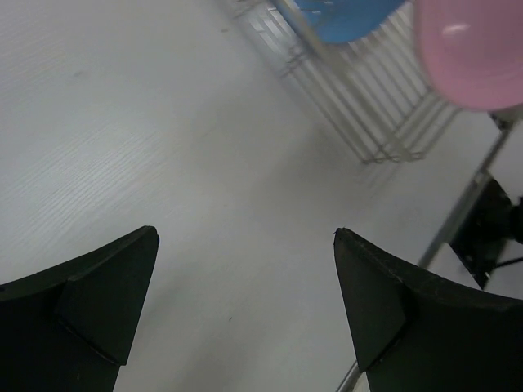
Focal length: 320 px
<question>Exercise: find the lateral displacement from the fingertips to the blue plate at (343, 16).
[A] right 0.131 m [B] left 0.131 m</question>
<answer>[A]</answer>
<question>How far the fingers are from the pink plate at (474, 57)?
[A] 0.106 m [B] 0.223 m</question>
<answer>[B]</answer>
<question>What's the depth to the blue plate at (343, 16)?
[A] 0.071 m [B] 0.248 m [C] 0.133 m [D] 0.462 m</question>
<answer>[D]</answer>
